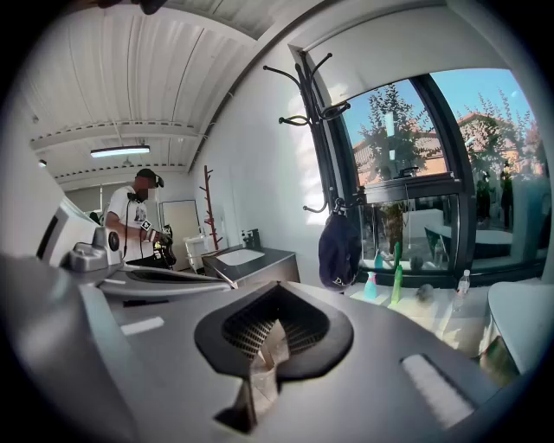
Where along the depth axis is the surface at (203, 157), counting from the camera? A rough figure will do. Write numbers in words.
two hundred thirty-one centimetres
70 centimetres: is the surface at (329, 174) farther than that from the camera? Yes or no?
no
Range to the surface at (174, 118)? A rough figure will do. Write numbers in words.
one hundred sixty centimetres
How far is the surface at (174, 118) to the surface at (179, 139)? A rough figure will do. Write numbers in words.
seventy-two centimetres
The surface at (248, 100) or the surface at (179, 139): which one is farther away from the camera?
the surface at (179, 139)
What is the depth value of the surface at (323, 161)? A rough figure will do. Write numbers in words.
forty-one centimetres
